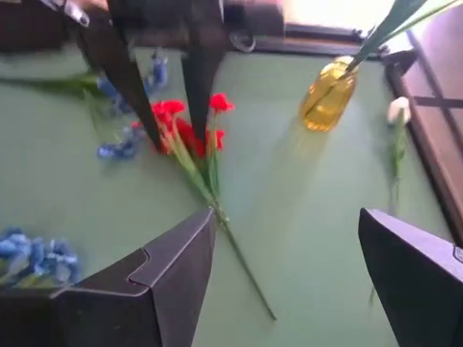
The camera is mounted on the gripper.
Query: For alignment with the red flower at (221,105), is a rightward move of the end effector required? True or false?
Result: False.
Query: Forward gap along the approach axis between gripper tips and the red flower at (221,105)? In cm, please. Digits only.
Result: 35.9
